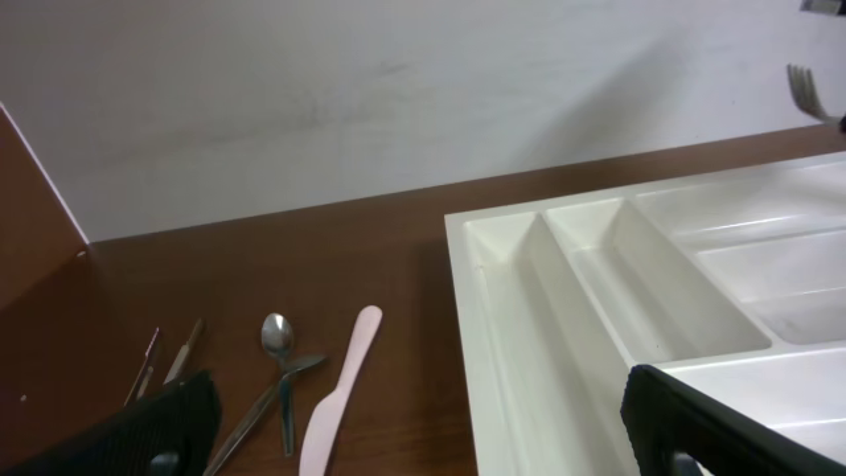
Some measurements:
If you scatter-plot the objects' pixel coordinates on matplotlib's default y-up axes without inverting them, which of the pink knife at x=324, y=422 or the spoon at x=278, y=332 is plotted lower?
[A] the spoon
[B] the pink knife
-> A
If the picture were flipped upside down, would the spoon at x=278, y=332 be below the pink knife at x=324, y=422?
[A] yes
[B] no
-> A
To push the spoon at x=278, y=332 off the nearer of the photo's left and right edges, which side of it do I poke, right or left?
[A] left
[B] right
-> B
